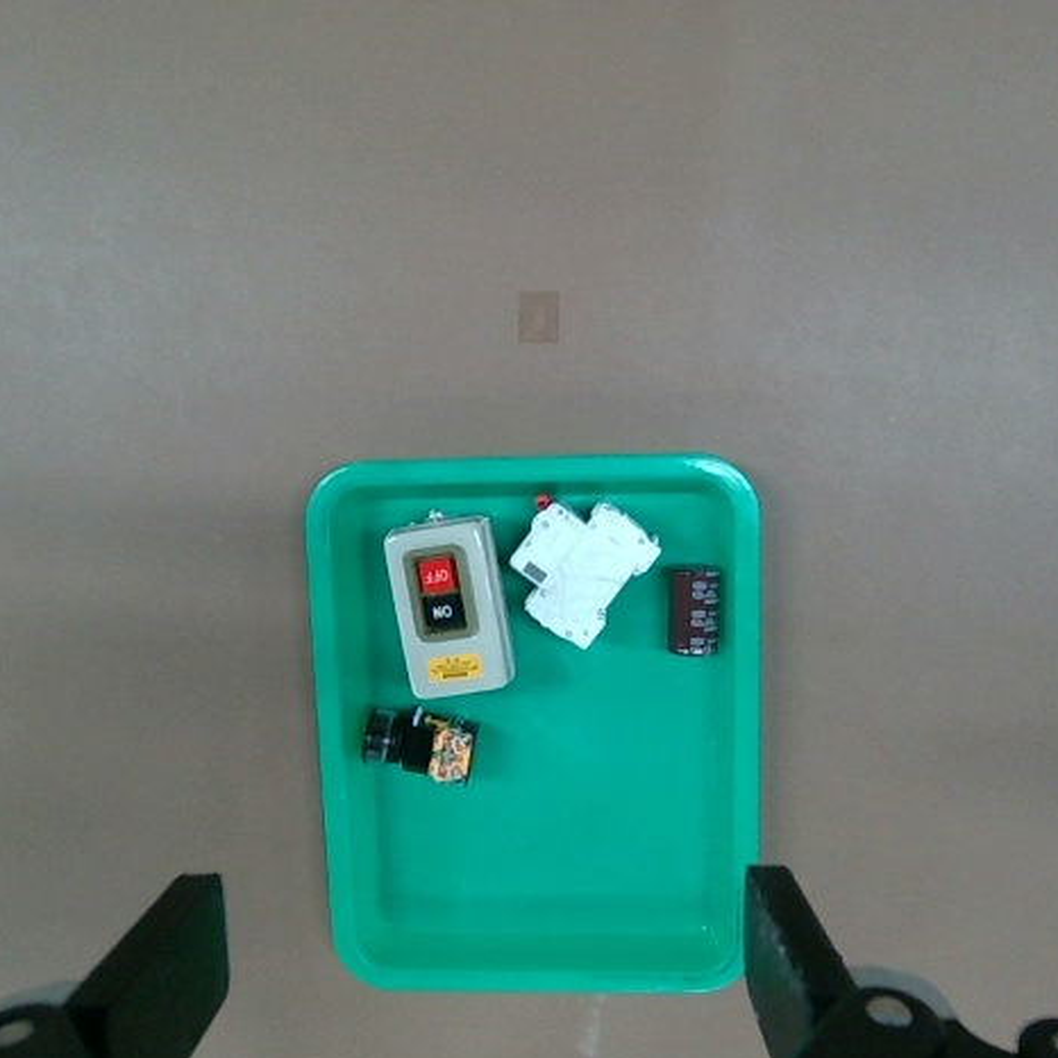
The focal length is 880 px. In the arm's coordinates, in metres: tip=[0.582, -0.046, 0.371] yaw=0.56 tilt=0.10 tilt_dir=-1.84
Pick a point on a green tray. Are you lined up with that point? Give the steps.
Green tray: pixel (580, 868)
Where the gripper would land: (571, 571)
Gap right in the image: about 0.002 m
Gap up in the image: about -0.197 m
Image right, in the arm's axes = (cos(yaw), sin(yaw)) = (cos(0.56), sin(0.56)) = (0.847, 0.531)
Image up, in the arm's axes = (-sin(yaw), cos(yaw)) = (-0.531, 0.847)
Move = gap right * image right + gap up * image up = 0.002 * (0.847, 0.531) + (-0.197) * (-0.531, 0.847) = (0.106, -0.166) m
Target = tip + move = (0.582, -0.046) + (0.106, -0.166) = (0.688, -0.212) m
Distance to move = sqrt(0.106^2 + (-0.166)^2) = 0.197 m
Lined up (within 0.02 m)? 0.197 >= 0.02, so no
